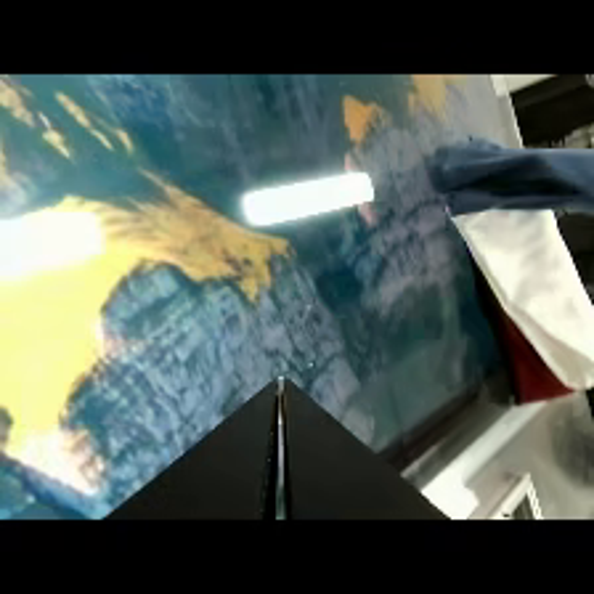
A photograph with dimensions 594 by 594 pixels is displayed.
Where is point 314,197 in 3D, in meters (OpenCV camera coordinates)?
(0.041, -0.121, 0.699)

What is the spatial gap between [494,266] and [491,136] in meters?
0.282

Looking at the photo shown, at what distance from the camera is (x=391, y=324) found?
2.535ft

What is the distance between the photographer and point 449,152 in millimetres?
952

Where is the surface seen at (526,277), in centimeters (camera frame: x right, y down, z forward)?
(38.0, -4.6, 97.1)

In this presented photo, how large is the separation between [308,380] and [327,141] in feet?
0.954

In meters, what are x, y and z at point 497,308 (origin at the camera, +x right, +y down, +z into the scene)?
(0.330, 0.002, 0.954)

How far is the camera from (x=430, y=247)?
34.15 inches

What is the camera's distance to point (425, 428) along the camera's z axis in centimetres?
79.8

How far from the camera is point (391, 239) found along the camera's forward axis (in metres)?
0.804

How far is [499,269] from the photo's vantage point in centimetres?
94.6

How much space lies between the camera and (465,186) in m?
0.929

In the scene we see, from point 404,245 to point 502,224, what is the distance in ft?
0.807

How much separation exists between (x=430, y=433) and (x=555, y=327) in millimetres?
290

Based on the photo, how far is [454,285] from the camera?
90.1 centimetres

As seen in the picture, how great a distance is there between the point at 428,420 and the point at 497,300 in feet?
0.834

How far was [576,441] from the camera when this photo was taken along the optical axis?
1.135 metres

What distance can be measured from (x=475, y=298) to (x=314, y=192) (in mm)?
363
